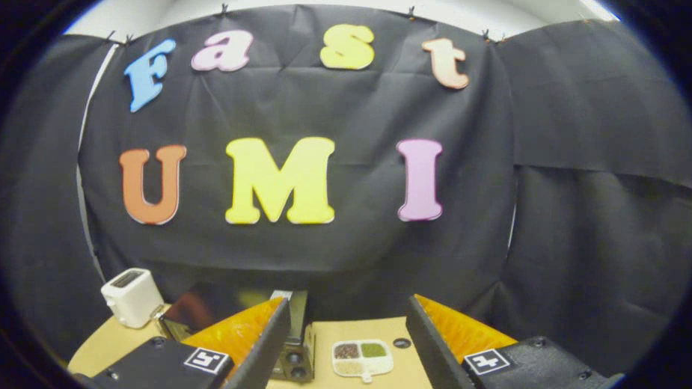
The 3D distance between the point at (x=355, y=266) and the point at (x=495, y=149) comes to 0.73 metres.
The camera sees the point at (x=202, y=175) at a depth of 0.70 metres.
Relative to the camera, the point at (x=495, y=149) sits at a depth of 0.79 metres.
The distance separating the point at (x=257, y=156) and the point at (x=288, y=200) is roughly 0.19 metres.
The point at (x=389, y=119) is at a depth of 0.75 metres.
Looking through the camera, the point at (x=397, y=54) is about 0.74 metres away.
